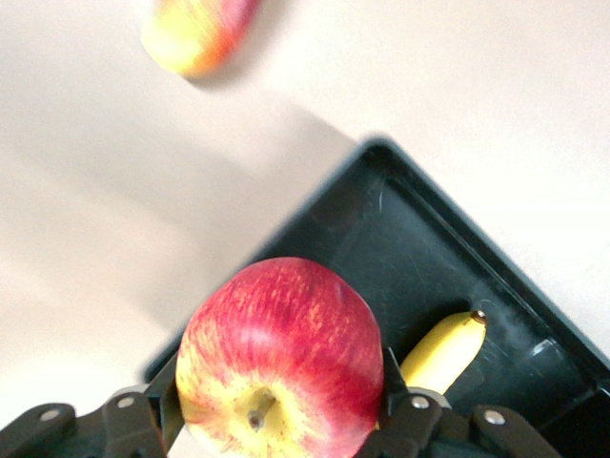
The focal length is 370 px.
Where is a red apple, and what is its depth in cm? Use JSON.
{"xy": [281, 354], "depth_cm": 11.0}
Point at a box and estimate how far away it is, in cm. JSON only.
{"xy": [381, 239], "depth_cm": 32.1}
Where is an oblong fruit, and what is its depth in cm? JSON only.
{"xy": [195, 33], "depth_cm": 25.1}
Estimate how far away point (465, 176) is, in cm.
30.0
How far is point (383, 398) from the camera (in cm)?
12.4
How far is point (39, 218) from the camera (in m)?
0.356
